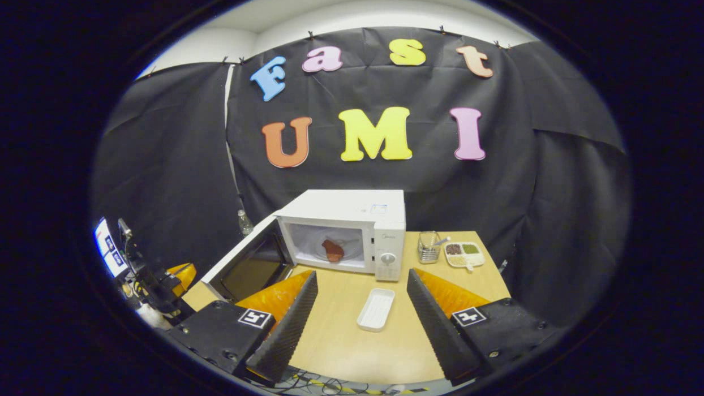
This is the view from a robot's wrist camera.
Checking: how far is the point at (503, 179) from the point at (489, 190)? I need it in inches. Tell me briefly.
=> Just about 4.6 inches.
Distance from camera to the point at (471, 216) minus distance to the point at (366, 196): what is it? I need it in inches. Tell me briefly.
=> It's 5.8 inches farther away.
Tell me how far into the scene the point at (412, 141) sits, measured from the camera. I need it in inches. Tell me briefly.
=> Roughly 32.7 inches.
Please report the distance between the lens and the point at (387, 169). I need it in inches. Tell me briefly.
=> It's about 35.7 inches away.
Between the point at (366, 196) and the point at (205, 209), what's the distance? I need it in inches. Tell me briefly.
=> It comes to 35.6 inches.
